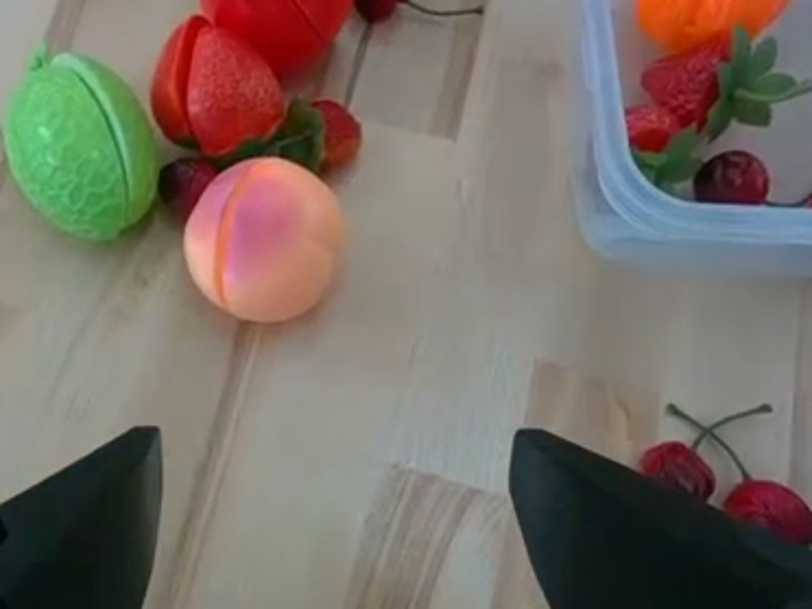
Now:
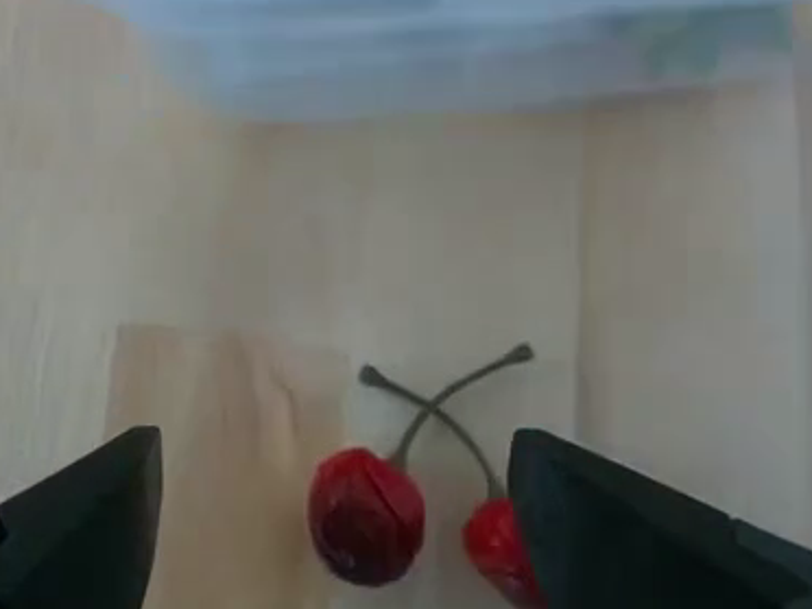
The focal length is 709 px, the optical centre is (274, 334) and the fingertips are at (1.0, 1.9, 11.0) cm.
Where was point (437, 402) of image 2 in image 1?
[712, 429]
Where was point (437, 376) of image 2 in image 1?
[713, 414]
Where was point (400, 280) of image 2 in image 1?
[693, 359]
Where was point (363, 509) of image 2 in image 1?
[672, 477]
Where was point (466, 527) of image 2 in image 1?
[731, 495]
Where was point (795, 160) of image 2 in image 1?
out of view
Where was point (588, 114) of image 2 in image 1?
[806, 284]
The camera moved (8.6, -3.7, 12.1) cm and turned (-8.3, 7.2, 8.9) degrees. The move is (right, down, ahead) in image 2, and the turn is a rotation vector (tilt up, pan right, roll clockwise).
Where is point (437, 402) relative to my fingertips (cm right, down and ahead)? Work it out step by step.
Match in image 1: (712, 429)
Lens distortion: small
Corrected for the turn = (712, 429) rotated by (8.3, -7.2, -8.9) degrees = (598, 266)
Shift in x = 598 - 437 = 161 px
Pixels from centre = 598 - 274 = 324 px
Depth = (focal length * move right - pixels from centre * move ahead) / shift = (709 * 8.6 - 324 * 12.1) / 161 = (6097.4 - 3920.4) / 161 = 2177 / 161 = 13.5 cm
Right of the camera = (x - centre x) * depth / focal length = (437 - 274) * 13.5 / 709 = 3.1 cm
Down from the camera = (y - centre y) * depth / focal length = (402 - 334) * 13.5 / 709 = 1.3 cm
Offset = (right, down, depth) - fingertips = (3.1, 1.3, 13.5) - (1.0, 1.9, 11.0) = (2.1, -0.6, 2.5) cm
Between the fingers? no
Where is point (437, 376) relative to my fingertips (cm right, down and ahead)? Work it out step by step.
Match in image 1: (713, 414)
Lens distortion: small
Corrected for the turn = (713, 414) rotated by (8.3, -7.2, -8.9) degrees = (597, 252)
Shift in x = 597 - 437 = 160 px
Pixels from centre = 597 - 274 = 323 px
Depth = (focal length * move right - pixels from centre * move ahead) / shift = (709 * 8.6 - 323 * 12.1) / 160 = (6097.4 - 3908.3) / 160 = 2189.1 / 160 = 13.7 cm
Right of the camera = (x - centre x) * depth / focal length = (437 - 274) * 13.7 / 709 = 3.1 cm
Down from the camera = (y - centre y) * depth / focal length = (376 - 334) * 13.7 / 709 = 0.8 cm
Offset = (right, down, depth) - fingertips = (3.1, 0.8, 13.7) - (1.0, 1.9, 11.0) = (2.1, -1.1, 2.7) cm
Between the fingers? no
